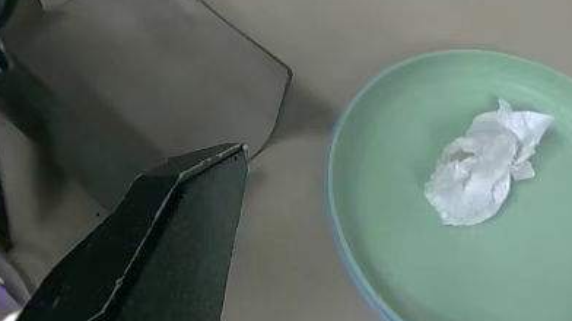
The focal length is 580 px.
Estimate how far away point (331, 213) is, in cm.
27.2
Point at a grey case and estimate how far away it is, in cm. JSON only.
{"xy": [161, 83], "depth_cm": 30.5}
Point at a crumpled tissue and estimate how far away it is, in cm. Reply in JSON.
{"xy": [489, 164], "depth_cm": 30.6}
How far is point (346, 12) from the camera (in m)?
0.371
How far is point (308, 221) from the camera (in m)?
0.279
